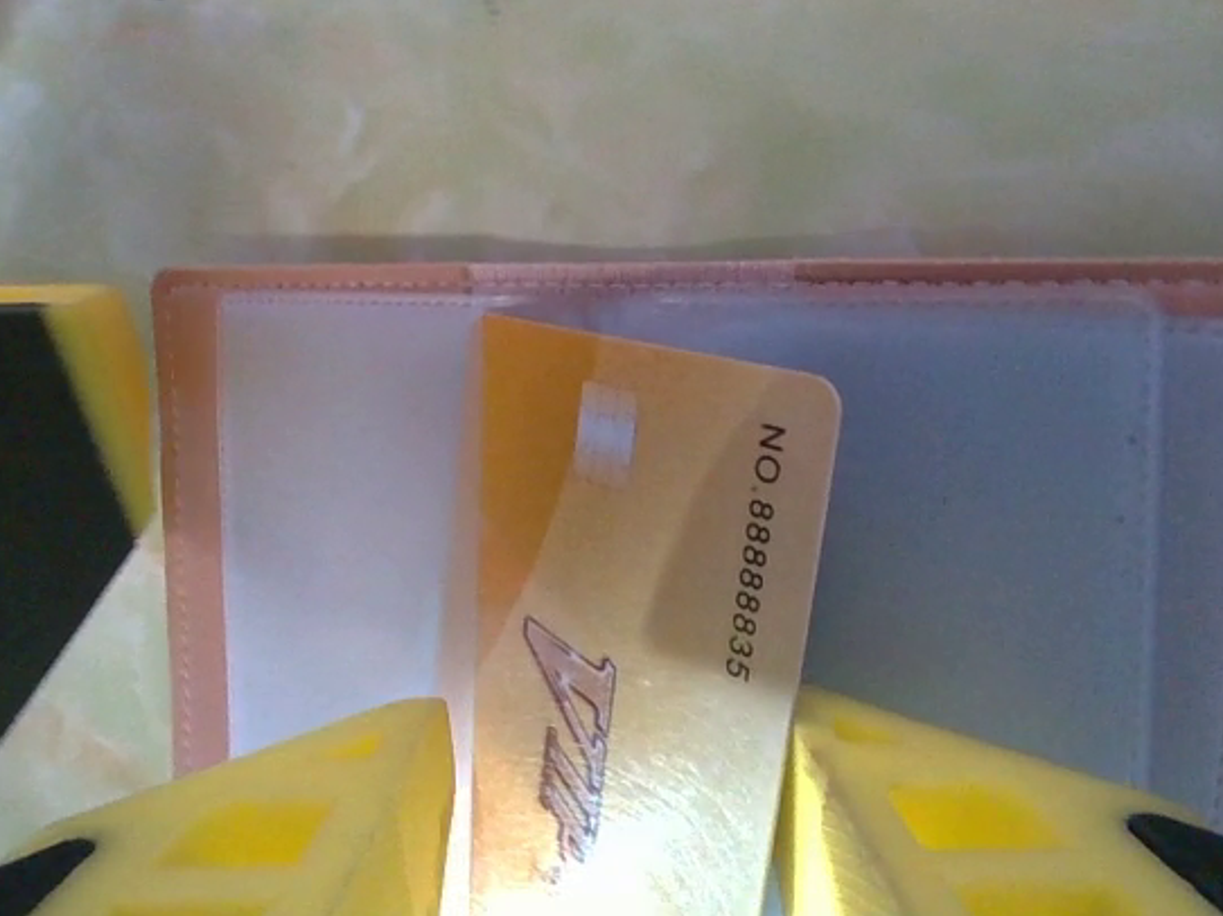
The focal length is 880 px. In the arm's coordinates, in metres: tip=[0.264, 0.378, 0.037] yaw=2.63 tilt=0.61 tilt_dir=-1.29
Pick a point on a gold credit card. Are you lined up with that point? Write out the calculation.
Gold credit card: at (637, 614)
Going straight down, the gripper lands at: (605, 733)
Error right in the image ≈ 0.005 m
Error up in the image ≈ 0.014 m
Image right, in the arm's axes = (cos(yaw), sin(yaw)) = (cos(2.63), sin(2.63)) = (-0.872, 0.490)
Image up, in the arm's axes = (-sin(yaw), cos(yaw)) = (-0.490, -0.872)
Move = error right * image right + error up * image up = 0.005 * (-0.872, 0.490) + 0.014 * (-0.490, -0.872) = (-0.011, -0.010) m
Goal = tip + move = (0.264, 0.378) + (-0.011, -0.010) = (0.253, 0.368) m
Distance to move = sqrt((-0.011)^2 + (-0.010)^2) = 0.015 m
Lined up (within 0.02 m)? 0.015 < 0.02, so yes
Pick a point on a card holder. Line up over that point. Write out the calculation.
Card holder: at (195, 524)
Going straight down, the gripper lands at: (605, 733)
Error right in the image ≈ -0.087 m
Error up in the image ≈ 0.016 m
Image right, in the arm's axes = (cos(yaw), sin(yaw)) = (cos(2.63), sin(2.63)) = (-0.872, 0.490)
Image up, in the arm's axes = (-sin(yaw), cos(yaw)) = (-0.490, -0.872)
Move = error right * image right + error up * image up = -0.087 * (-0.872, 0.490) + 0.016 * (-0.490, -0.872) = (0.068, -0.057) m
Goal = tip + move = (0.264, 0.378) + (0.068, -0.057) = (0.332, 0.321) m
Distance to move = sqrt(0.068^2 + (-0.057)^2) = 0.089 m
Lined up to begin with (within 0.02 m)? 0.089 >= 0.02, so no
